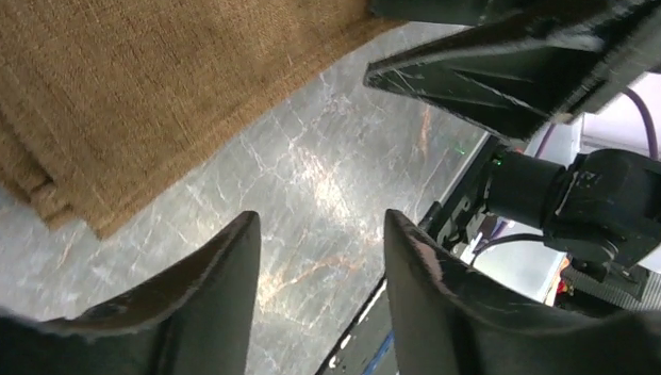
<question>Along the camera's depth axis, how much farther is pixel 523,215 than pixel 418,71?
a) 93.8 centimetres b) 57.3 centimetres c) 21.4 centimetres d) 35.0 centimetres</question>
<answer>c)</answer>
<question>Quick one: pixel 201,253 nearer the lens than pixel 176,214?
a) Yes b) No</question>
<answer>a)</answer>
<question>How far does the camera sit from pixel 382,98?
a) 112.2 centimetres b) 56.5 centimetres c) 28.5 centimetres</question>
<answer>c)</answer>
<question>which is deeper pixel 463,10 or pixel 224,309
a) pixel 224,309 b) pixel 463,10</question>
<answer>b)</answer>
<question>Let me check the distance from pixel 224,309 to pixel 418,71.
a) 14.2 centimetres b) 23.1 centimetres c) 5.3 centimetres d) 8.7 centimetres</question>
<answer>a)</answer>
